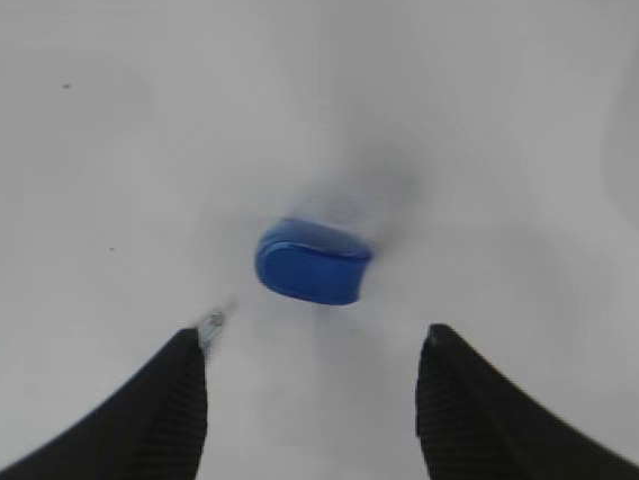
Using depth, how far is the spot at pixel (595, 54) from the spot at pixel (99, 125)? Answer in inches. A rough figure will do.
7

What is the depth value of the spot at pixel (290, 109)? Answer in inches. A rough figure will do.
8

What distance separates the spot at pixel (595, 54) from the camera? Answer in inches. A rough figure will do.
8

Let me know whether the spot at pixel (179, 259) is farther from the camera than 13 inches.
no

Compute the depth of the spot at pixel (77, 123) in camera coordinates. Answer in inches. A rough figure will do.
8

